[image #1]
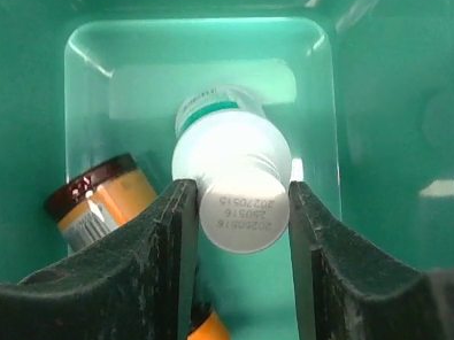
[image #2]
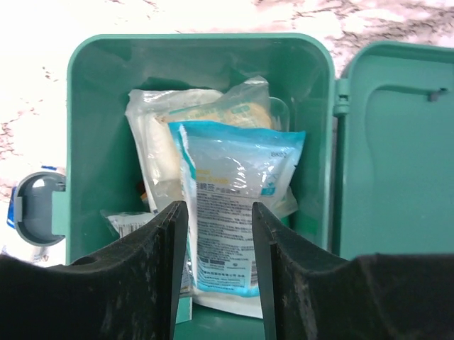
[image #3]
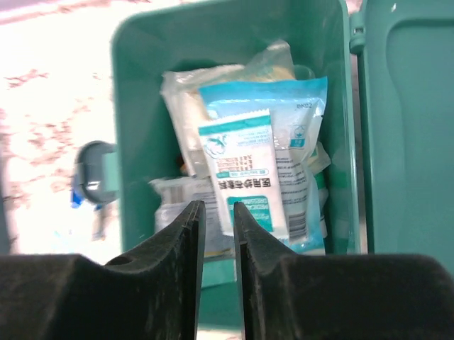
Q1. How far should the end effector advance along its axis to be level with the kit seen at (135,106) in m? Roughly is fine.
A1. 0.10 meters

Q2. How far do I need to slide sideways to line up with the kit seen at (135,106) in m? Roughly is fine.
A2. 0.07 meters to the left

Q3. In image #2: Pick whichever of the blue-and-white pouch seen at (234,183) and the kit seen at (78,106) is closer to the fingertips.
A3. the blue-and-white pouch

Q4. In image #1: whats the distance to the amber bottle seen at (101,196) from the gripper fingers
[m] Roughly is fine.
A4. 0.07 meters

